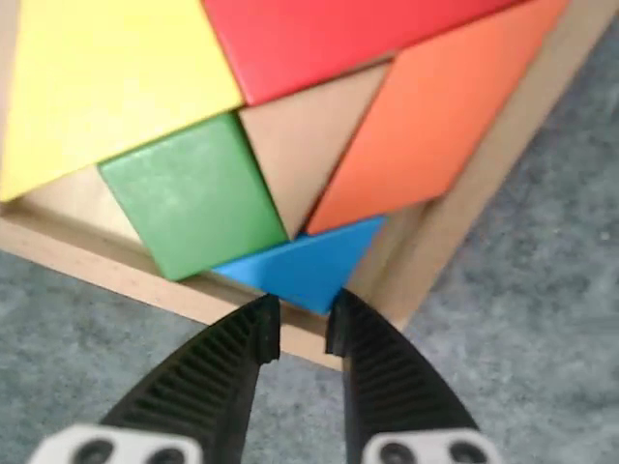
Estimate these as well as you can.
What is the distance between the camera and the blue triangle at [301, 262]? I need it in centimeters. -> 12.0 cm
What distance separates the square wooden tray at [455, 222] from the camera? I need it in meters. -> 0.113 m
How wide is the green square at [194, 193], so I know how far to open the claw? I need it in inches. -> 1.5 in
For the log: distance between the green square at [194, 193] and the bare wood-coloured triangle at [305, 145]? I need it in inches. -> 1.2 in
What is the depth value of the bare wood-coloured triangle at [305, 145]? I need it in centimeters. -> 10.5 cm
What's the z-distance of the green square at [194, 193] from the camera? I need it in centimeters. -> 11.1 cm
